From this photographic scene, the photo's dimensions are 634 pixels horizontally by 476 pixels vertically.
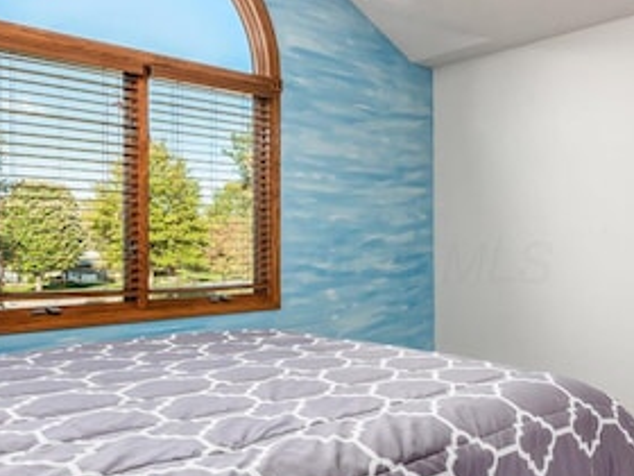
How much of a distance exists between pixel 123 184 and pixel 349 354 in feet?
5.06

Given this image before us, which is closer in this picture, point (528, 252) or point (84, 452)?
point (84, 452)

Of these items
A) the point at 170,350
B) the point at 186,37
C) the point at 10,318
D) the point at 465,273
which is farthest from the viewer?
the point at 465,273

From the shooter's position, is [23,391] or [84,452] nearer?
[84,452]

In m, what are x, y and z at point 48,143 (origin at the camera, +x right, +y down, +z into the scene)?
(-1.09, -0.39, 2.91)

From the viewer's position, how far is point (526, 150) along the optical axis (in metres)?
3.61

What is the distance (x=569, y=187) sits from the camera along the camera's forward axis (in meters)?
3.40

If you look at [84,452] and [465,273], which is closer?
[84,452]

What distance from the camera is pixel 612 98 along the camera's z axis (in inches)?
126

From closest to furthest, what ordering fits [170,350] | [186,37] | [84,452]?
[84,452], [170,350], [186,37]

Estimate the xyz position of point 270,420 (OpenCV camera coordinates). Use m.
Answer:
(-0.08, 0.36, 1.28)

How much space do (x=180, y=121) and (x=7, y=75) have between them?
0.75 m

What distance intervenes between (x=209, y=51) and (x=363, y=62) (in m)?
0.92

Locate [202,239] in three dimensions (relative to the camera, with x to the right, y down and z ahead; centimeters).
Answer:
(-55, 1, 337)

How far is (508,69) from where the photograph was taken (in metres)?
3.73

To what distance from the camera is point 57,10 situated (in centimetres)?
299

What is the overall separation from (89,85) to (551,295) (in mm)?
2527

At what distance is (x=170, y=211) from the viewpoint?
3.27 metres

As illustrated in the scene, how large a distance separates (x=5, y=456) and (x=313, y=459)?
0.52 metres

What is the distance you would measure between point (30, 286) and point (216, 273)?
2.82 feet

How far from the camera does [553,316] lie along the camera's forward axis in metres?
3.47

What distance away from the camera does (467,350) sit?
3944 mm

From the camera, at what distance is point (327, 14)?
146 inches
